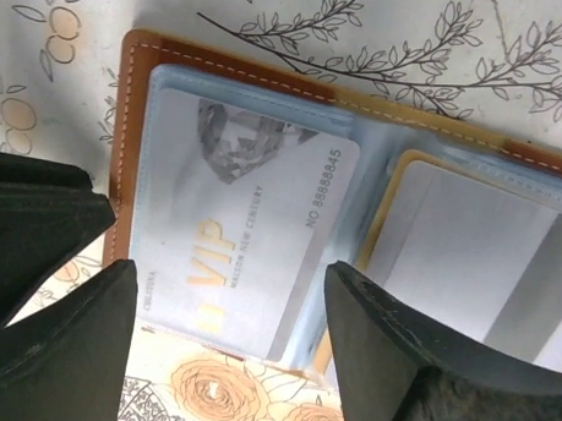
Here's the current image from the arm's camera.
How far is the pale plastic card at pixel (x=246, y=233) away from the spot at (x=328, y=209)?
In the real scene, the pale plastic card at pixel (x=246, y=233) and the spot at (x=328, y=209) are separated by 2.6 cm, point to point.
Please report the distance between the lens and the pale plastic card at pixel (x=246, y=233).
The pale plastic card at pixel (x=246, y=233) appears at a camera distance of 15.3 cm.
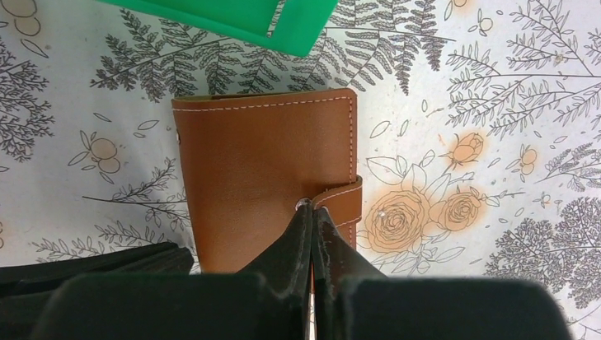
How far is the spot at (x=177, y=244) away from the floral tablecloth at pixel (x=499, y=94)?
In the real scene, the spot at (x=177, y=244) and the floral tablecloth at pixel (x=499, y=94) are separated by 18.6 cm, point to point.
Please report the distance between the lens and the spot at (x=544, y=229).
The spot at (x=544, y=229) appears at a camera distance of 23.0 cm.
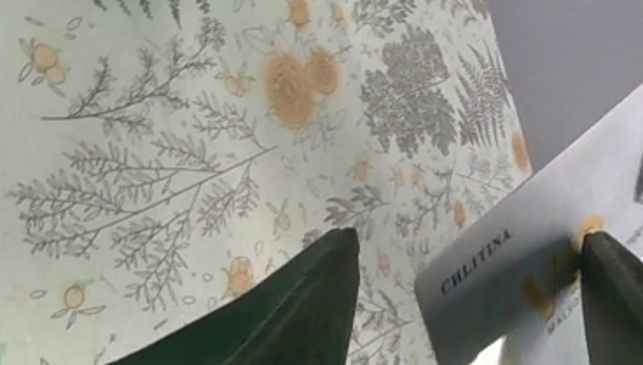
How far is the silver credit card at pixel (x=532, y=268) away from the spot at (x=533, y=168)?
In the real scene, the silver credit card at pixel (x=532, y=268) and the spot at (x=533, y=168) are separated by 69.8 cm, point to point.
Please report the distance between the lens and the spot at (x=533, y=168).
The spot at (x=533, y=168) appears at a camera distance of 80.7 cm.
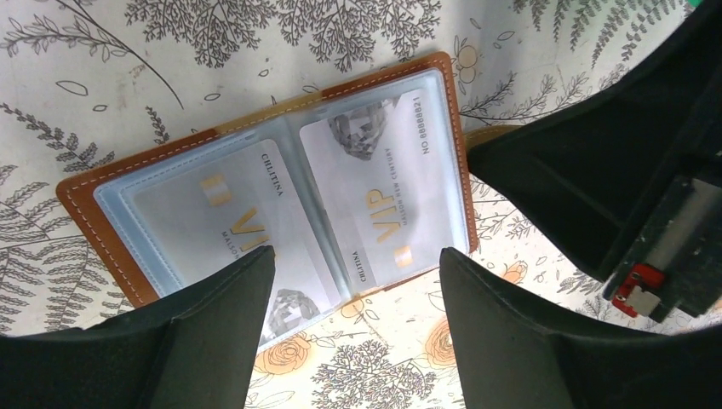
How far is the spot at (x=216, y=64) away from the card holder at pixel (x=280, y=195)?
In the real scene, the spot at (x=216, y=64) and the card holder at pixel (x=280, y=195) are separated by 5.3 cm, point to point.
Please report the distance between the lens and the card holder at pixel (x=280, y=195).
The card holder at pixel (x=280, y=195) appears at a camera distance of 14.5 cm.
